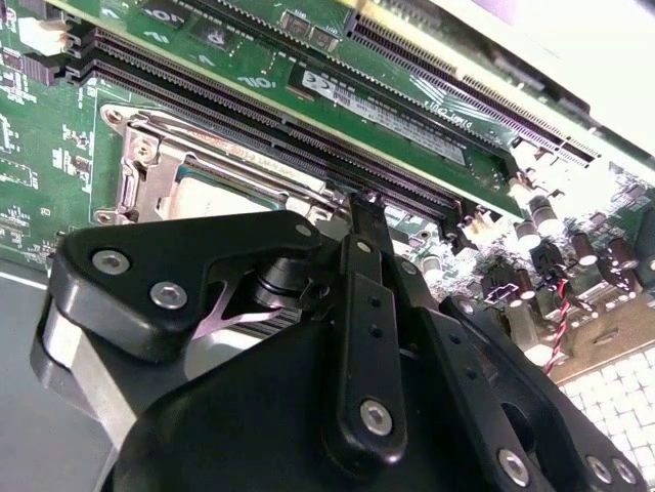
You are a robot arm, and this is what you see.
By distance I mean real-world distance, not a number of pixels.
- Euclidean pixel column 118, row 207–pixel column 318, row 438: 14cm.
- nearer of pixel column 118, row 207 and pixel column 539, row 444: Pixel column 539, row 444.
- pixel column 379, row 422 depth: 6cm.
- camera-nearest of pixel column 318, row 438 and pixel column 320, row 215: Pixel column 318, row 438.
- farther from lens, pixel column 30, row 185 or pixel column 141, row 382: Pixel column 30, row 185.
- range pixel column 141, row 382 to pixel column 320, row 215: 10cm.
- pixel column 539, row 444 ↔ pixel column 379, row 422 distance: 5cm.
